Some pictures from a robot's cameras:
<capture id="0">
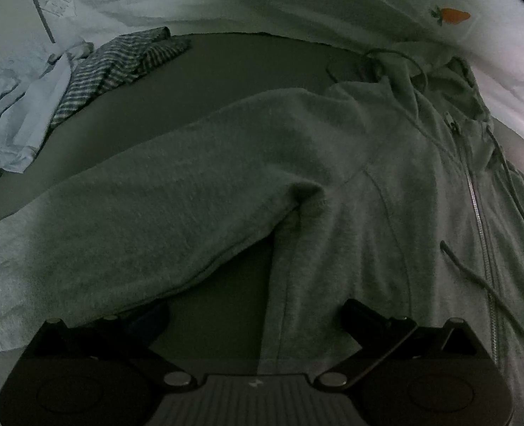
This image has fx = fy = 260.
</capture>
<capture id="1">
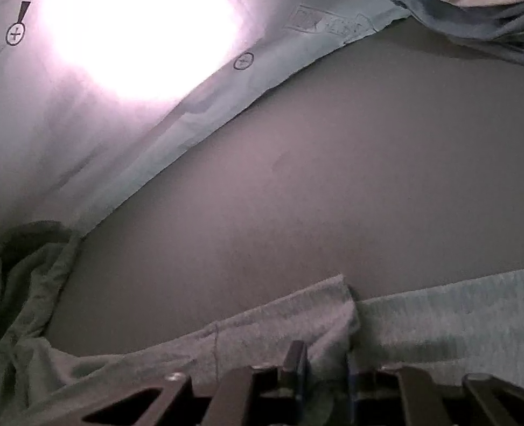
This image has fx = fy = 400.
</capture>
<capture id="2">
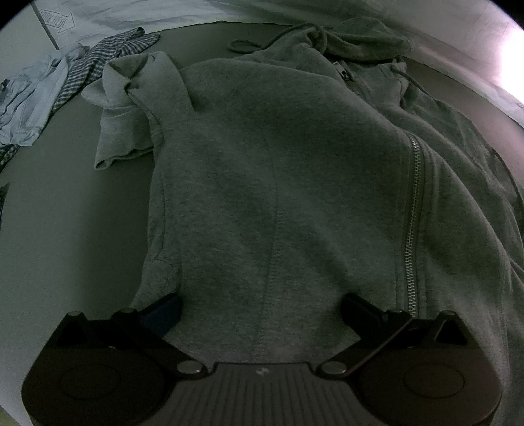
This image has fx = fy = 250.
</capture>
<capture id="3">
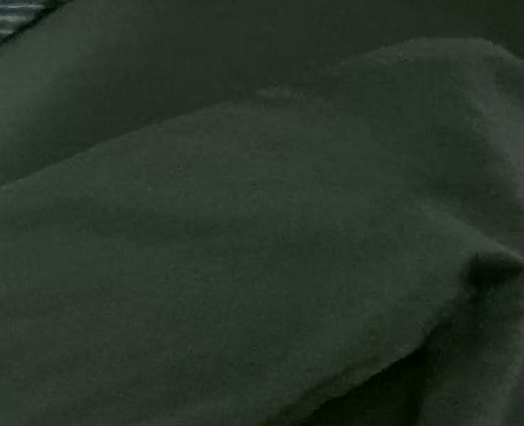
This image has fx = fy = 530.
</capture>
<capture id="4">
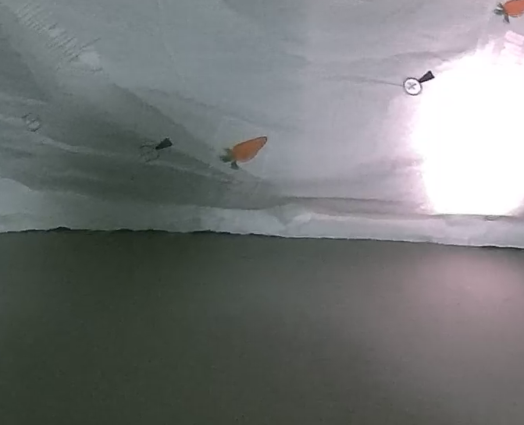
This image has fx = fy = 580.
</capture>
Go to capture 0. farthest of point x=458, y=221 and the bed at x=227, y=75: the bed at x=227, y=75
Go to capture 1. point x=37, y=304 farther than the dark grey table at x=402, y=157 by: 126 mm
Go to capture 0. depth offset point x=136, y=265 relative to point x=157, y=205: -26 mm
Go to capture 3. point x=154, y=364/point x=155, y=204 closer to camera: point x=154, y=364
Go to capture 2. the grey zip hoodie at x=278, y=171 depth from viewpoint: 152 mm
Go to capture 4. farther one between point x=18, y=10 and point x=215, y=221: point x=215, y=221
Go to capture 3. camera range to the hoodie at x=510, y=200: 180 mm
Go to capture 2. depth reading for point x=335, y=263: 135 mm
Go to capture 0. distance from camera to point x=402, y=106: 240 mm
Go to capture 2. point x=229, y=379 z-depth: 56 mm
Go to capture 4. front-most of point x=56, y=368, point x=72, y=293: point x=56, y=368
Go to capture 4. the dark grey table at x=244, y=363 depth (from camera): 640 mm
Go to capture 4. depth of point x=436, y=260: 949 mm
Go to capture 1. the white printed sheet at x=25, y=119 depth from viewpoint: 392 mm
